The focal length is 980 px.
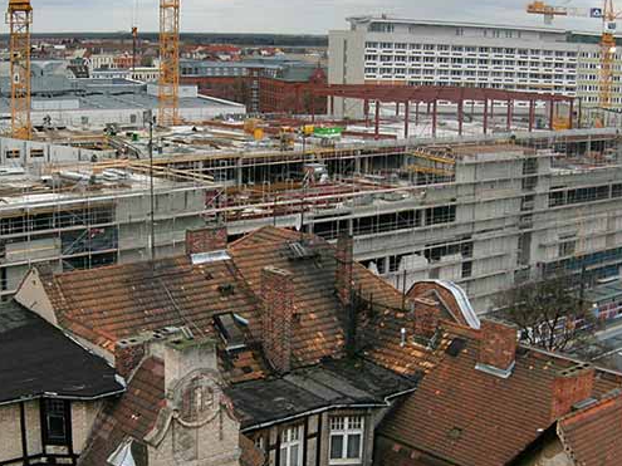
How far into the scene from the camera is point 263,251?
116ft

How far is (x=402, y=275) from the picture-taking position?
235 feet

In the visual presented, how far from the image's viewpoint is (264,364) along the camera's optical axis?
31.6 meters

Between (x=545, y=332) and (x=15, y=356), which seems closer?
(x=15, y=356)

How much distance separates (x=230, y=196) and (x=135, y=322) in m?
47.4

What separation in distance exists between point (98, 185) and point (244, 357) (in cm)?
3555

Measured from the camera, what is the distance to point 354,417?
98.6ft

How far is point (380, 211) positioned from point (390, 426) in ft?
158

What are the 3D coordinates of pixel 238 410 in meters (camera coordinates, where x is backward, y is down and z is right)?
(-28.06, 5.11, -2.10)

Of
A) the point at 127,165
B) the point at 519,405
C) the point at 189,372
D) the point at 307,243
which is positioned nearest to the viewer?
the point at 189,372

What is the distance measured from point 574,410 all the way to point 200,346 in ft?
34.3

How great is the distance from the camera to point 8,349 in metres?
28.0

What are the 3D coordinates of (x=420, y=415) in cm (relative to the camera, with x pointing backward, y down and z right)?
(-3023, 557, 330)

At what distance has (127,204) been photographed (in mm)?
61645

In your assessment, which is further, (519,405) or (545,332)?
(545,332)

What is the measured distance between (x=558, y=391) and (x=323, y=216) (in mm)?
47165

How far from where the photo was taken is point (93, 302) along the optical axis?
99.1 feet

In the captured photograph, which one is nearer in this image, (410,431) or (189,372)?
(189,372)

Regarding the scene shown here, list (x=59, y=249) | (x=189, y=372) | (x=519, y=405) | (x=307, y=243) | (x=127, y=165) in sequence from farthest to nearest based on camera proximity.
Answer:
(x=127, y=165) > (x=59, y=249) > (x=307, y=243) > (x=519, y=405) > (x=189, y=372)

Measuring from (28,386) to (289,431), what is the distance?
25.9 feet

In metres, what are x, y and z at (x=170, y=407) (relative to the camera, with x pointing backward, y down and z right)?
(-23.93, 4.32, -3.47)

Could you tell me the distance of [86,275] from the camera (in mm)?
30949

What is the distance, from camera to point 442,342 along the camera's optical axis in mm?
32700
